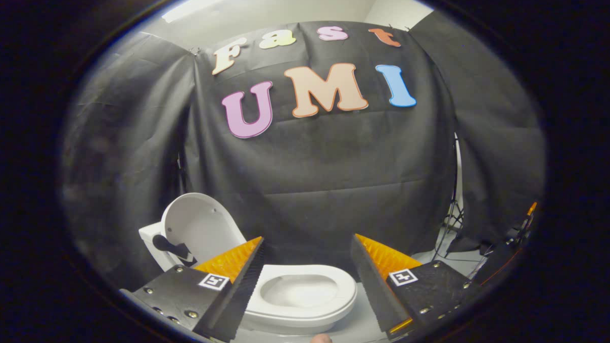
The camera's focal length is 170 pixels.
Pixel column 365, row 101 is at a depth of 27.3in.
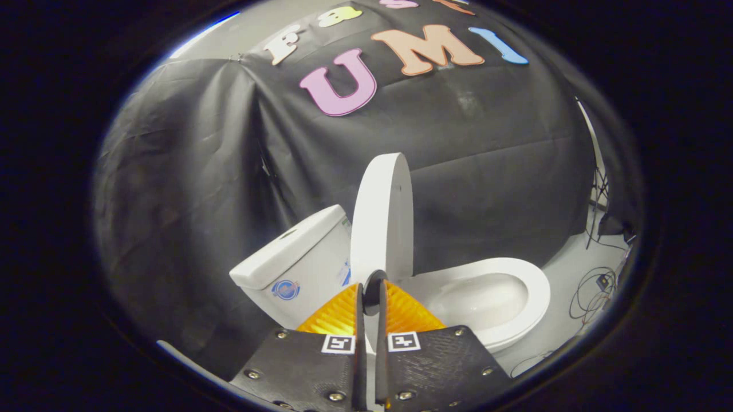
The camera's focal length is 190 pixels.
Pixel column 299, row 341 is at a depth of 2.4in.
